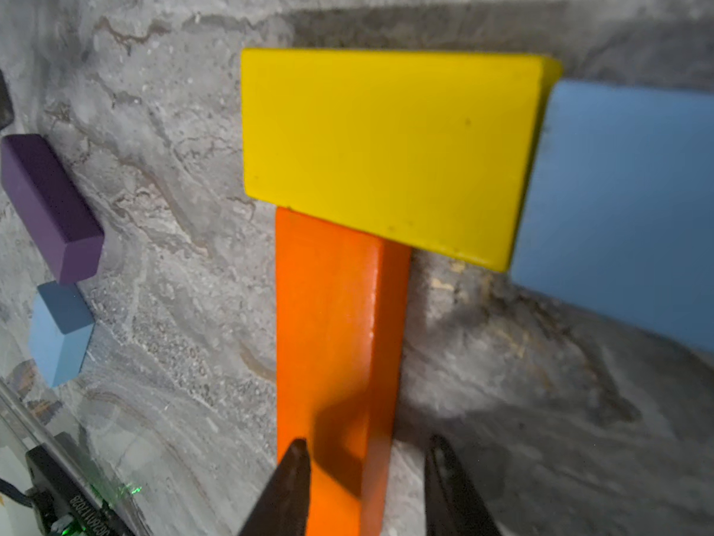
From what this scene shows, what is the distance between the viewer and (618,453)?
0.075 m

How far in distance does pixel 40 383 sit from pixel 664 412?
1.220 ft

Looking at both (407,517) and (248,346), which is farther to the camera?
(248,346)

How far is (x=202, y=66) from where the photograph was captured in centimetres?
11.1

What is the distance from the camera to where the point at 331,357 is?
9.2cm

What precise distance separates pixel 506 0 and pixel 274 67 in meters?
0.044

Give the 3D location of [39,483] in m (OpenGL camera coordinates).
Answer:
(-0.245, -0.155, -0.331)

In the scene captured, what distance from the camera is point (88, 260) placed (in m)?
0.181

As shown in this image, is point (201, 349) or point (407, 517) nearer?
point (407, 517)

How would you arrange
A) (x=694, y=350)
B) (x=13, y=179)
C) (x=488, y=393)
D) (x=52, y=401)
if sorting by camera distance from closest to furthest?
(x=694, y=350) → (x=488, y=393) → (x=13, y=179) → (x=52, y=401)

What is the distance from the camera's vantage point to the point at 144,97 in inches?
5.13

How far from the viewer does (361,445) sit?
9.4cm

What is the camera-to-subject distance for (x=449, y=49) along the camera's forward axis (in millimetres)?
71

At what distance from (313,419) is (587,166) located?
0.266ft

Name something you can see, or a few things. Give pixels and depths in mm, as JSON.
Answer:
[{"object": "long orange block", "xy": [338, 331], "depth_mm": 88}]

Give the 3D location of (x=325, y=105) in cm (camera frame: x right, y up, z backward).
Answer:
(-0.6, 2.8, -7.2)

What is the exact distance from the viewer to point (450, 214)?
0.063 metres
